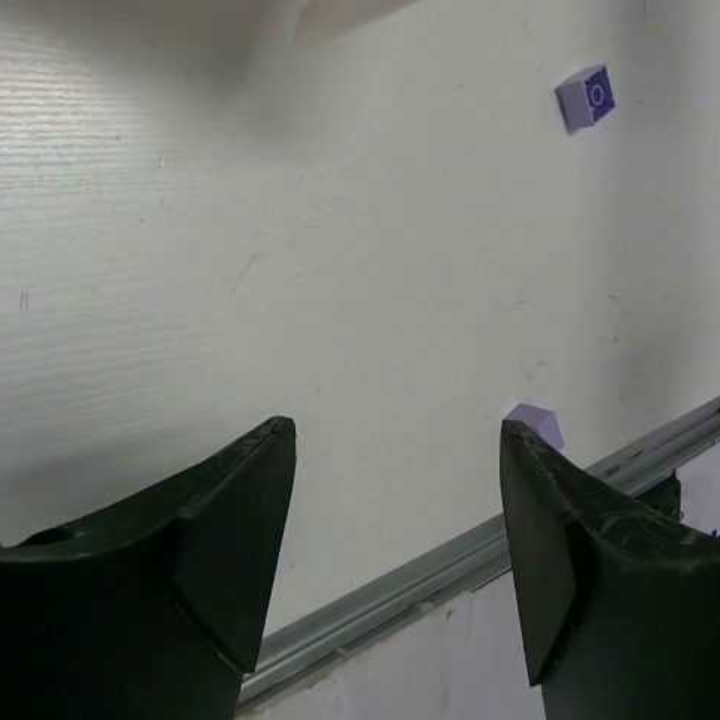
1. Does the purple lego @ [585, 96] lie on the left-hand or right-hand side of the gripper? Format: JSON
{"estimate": "right"}
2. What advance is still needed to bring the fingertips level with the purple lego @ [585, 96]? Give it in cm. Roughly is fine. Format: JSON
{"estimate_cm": 32}
